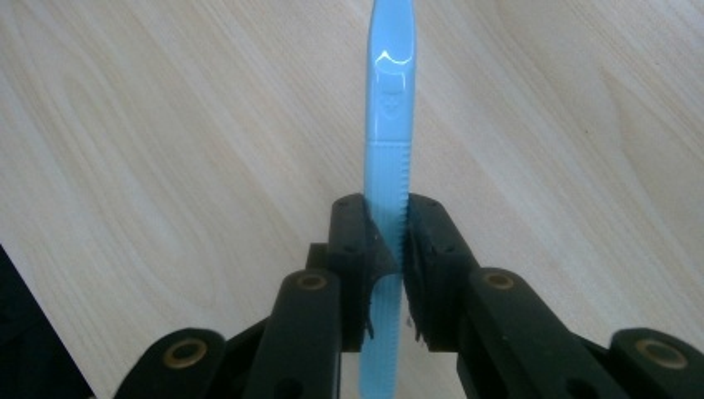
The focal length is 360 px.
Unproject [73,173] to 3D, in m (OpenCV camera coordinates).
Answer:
(-0.122, -0.011, 0.157)

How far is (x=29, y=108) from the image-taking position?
160 mm

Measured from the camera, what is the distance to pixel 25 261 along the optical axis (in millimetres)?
154

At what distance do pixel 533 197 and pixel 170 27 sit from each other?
0.18m

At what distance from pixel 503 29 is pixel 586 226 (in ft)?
0.31

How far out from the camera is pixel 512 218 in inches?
6.10

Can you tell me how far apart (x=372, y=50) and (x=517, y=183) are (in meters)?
0.11

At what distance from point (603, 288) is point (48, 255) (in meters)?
0.24

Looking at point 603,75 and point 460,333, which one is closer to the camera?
point 460,333

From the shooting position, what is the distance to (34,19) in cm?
16.3

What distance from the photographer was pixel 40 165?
0.16 m

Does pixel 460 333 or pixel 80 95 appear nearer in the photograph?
pixel 460 333

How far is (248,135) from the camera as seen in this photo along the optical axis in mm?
158

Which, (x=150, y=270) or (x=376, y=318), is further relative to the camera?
(x=150, y=270)

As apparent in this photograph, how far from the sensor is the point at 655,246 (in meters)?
0.15

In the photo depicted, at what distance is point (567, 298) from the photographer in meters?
0.15

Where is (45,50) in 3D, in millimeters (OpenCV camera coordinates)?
(-138, -67, 162)

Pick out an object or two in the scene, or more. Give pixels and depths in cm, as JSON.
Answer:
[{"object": "blue toothbrush", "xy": [386, 150], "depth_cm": 7.8}]
